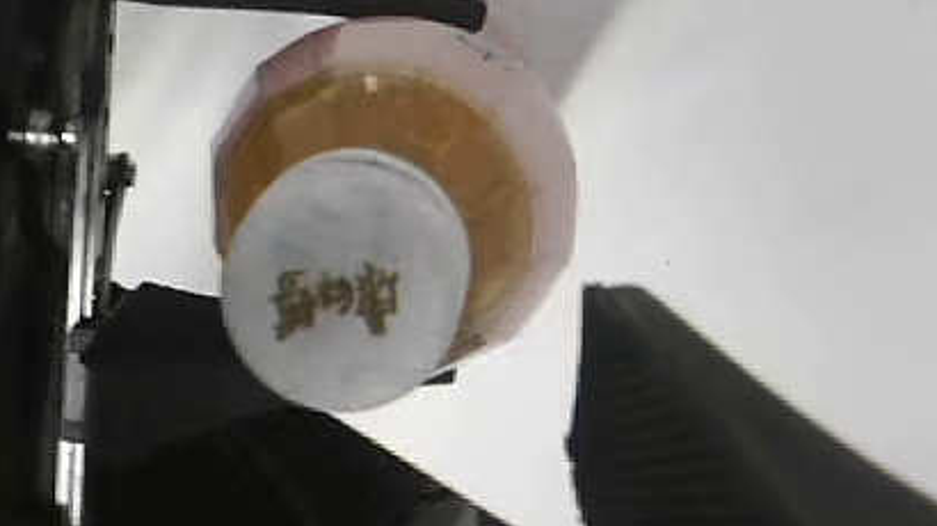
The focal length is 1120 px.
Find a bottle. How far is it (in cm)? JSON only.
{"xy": [398, 193], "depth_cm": 13.1}
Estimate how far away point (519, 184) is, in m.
0.165
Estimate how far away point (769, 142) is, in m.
0.325
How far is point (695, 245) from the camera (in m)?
0.333
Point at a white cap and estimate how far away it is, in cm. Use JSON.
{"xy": [346, 271], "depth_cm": 12.8}
